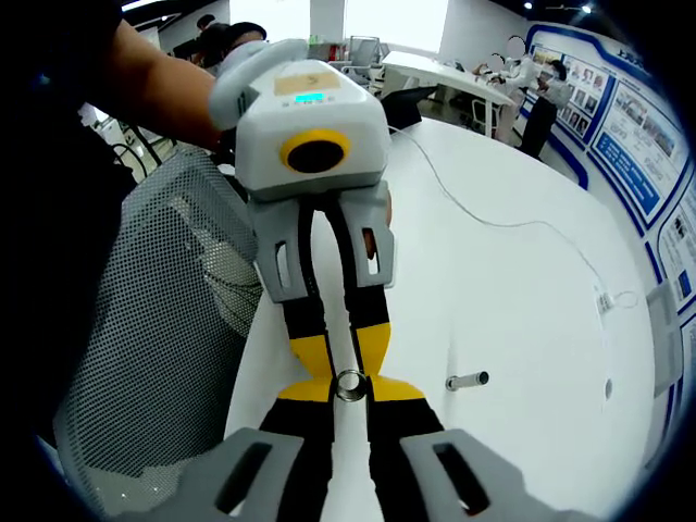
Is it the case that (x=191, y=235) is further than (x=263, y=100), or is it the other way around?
(x=191, y=235)

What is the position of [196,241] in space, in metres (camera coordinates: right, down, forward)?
(-0.152, -0.025, 0.185)

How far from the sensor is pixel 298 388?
86 millimetres

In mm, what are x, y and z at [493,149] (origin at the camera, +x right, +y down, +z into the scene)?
(385, -324, 477)

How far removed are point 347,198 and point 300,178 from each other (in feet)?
0.11

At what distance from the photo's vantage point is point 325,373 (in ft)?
0.41

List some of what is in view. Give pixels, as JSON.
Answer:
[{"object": "mesh office chair", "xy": [163, 326]}]

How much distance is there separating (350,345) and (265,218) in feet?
0.49

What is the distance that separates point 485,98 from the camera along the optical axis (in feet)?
4.17

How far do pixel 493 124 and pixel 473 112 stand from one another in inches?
10.45

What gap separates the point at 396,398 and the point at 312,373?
6.2cm

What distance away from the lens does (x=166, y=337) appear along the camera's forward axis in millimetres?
150

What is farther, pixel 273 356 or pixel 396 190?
pixel 396 190

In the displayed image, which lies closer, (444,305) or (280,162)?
(280,162)

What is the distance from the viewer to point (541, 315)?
0.776 ft

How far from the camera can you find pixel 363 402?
0.613 ft

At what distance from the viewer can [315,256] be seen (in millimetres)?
267

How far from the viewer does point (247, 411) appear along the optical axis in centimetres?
17.3
